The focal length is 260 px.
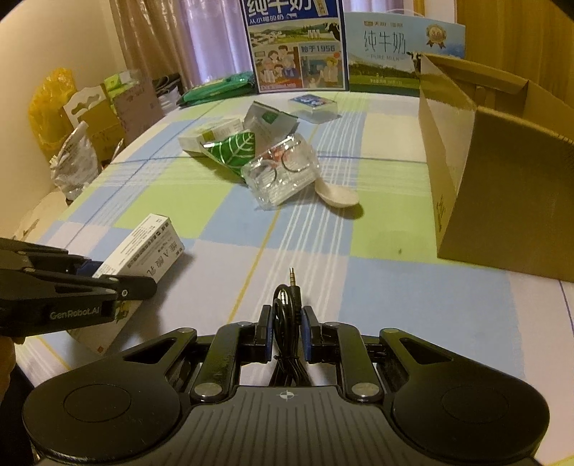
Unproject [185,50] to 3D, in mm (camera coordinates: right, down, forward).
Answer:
(-613, -1207, 1233)

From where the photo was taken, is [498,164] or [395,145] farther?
[395,145]

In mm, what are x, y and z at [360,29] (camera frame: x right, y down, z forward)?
(157, -464, 416)

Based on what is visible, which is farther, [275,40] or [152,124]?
[152,124]

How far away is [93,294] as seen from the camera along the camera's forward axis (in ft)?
0.40

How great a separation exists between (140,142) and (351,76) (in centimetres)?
49.7

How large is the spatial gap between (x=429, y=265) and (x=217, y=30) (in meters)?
1.70

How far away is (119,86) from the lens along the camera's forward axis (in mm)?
1056

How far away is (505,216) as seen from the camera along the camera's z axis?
147 millimetres

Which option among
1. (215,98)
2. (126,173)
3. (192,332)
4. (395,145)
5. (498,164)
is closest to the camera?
(192,332)

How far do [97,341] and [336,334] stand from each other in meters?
0.18

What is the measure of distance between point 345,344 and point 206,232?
0.701 feet

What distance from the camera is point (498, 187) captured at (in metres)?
0.14

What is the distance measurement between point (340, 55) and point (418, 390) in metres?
0.63

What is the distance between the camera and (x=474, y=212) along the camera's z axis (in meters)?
0.16

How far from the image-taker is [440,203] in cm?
21.3

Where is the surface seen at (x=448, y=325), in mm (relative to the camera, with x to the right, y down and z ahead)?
(115, 55, 161)

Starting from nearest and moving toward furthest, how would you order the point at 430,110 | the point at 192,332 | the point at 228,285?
the point at 192,332, the point at 228,285, the point at 430,110

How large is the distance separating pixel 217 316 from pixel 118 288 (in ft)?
0.25

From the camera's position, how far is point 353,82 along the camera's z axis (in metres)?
0.52

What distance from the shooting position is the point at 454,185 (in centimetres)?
16.4

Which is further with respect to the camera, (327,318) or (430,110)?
(430,110)

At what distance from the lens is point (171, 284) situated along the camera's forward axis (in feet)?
0.72
